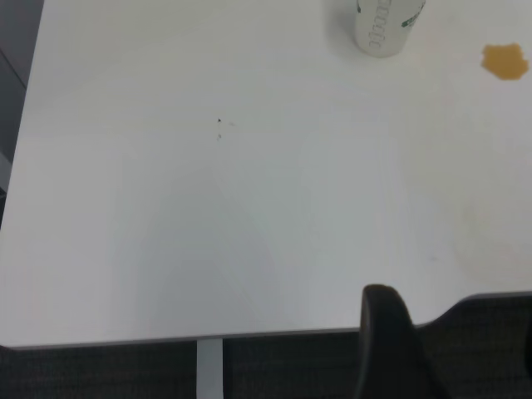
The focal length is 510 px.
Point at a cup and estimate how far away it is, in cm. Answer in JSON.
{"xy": [384, 27], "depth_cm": 54.7}
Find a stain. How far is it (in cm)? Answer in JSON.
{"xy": [504, 61], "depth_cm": 59.1}
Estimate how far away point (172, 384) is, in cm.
123.2
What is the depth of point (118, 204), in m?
0.52
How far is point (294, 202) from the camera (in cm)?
51.6
